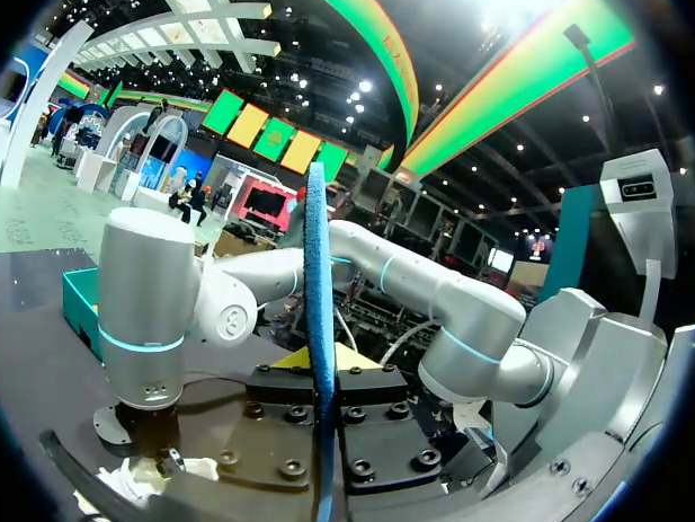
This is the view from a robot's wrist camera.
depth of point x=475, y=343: 0.9ft
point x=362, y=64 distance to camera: 12.3ft
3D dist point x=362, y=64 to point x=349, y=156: 10.9ft
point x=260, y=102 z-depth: 19.8ft
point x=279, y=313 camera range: 10.5ft
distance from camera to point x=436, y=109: 15.3ft
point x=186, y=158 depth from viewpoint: 17.5ft
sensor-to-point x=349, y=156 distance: 22.8ft
